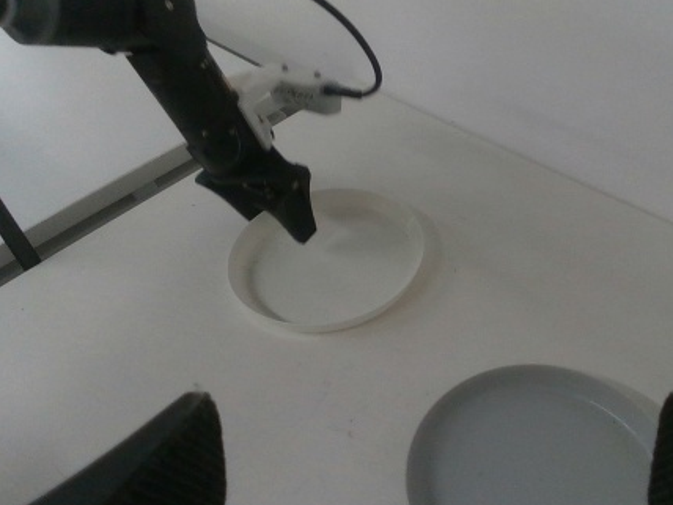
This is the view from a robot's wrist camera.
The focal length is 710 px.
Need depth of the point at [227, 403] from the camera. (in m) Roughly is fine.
0.57 m.
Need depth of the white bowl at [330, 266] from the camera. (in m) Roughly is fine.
0.67 m.
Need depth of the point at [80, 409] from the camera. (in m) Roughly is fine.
0.59 m.
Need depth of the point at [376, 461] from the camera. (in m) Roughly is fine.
0.52 m.
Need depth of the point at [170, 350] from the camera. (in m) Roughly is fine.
0.62 m.
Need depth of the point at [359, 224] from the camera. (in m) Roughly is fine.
0.71 m.
